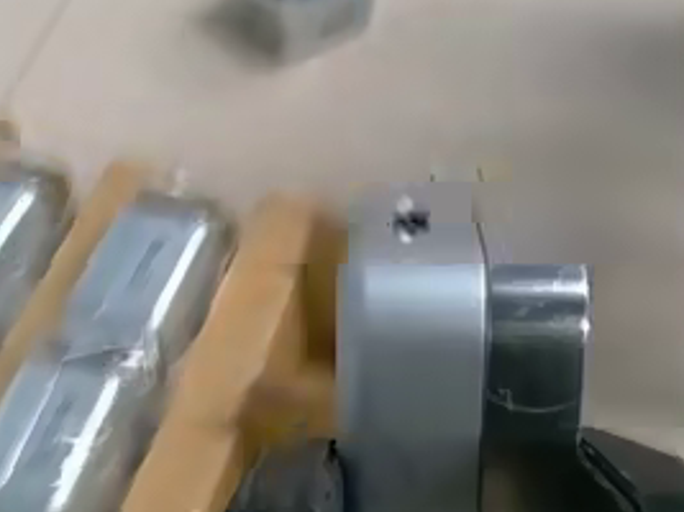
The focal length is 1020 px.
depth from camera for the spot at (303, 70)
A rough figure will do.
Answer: 346 mm
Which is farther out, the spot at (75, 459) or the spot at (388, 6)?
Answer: The spot at (388, 6)
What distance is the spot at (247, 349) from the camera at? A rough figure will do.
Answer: 222 mm
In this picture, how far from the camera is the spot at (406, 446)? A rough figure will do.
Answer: 93 mm
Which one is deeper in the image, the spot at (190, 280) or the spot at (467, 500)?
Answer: The spot at (190, 280)
